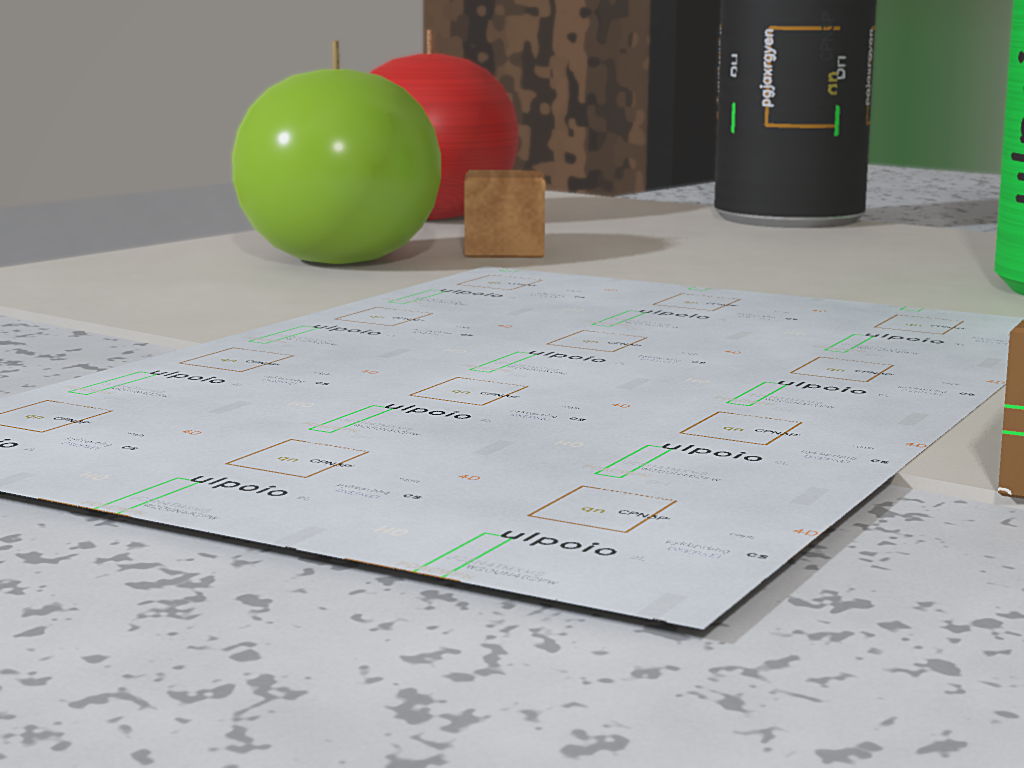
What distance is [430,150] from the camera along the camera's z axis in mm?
614

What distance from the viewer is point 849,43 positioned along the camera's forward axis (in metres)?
0.718

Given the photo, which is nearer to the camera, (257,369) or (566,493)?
(566,493)

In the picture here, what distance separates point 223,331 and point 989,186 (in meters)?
0.542

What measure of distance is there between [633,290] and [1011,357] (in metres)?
0.246

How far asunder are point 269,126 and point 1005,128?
0.250m

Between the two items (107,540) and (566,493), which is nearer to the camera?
(107,540)

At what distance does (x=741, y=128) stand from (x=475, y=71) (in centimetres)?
11.5

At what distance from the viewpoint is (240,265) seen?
62.6cm

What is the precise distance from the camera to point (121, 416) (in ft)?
1.333

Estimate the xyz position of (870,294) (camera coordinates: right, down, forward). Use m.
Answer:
(0.120, -0.030, 0.577)

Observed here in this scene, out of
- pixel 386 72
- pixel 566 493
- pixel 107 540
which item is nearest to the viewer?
pixel 107 540

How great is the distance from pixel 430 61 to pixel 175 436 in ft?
1.213

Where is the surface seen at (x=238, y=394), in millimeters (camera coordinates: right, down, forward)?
(-68, 3, 429)

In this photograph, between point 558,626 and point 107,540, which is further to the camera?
point 107,540

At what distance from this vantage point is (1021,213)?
0.565 meters

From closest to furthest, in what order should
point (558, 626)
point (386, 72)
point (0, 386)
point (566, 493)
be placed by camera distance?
1. point (558, 626)
2. point (566, 493)
3. point (0, 386)
4. point (386, 72)

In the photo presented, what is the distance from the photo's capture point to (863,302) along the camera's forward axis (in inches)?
22.07

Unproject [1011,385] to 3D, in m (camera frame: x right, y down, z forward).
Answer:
(0.099, 0.000, 0.342)

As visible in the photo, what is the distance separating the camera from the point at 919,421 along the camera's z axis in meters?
0.407

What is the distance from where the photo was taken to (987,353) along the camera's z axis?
48.4cm

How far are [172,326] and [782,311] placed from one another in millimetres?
189

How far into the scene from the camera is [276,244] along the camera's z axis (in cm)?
61.8
